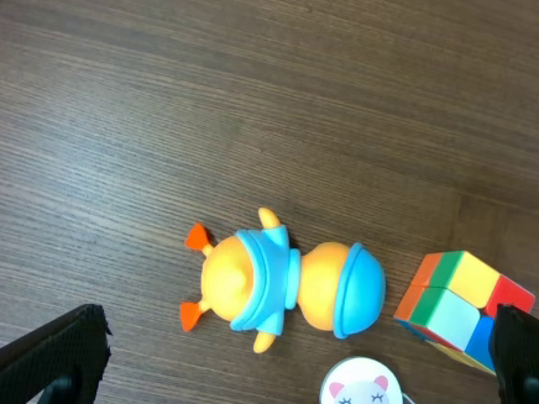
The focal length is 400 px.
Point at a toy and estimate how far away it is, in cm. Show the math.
Pixel: (260, 279)
Edge pixels: (204, 263), (378, 316)
Size in the image = √((378 - 204)² + (316 - 263)²) = 182 px
Physical size ≈ 10.0 cm
Distance from the camera = focal length · physical size / size in the image = 400 · 10.0 / 182 = 22.0 cm
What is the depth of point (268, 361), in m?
0.246
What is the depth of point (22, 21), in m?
0.277
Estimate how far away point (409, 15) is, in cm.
32.0
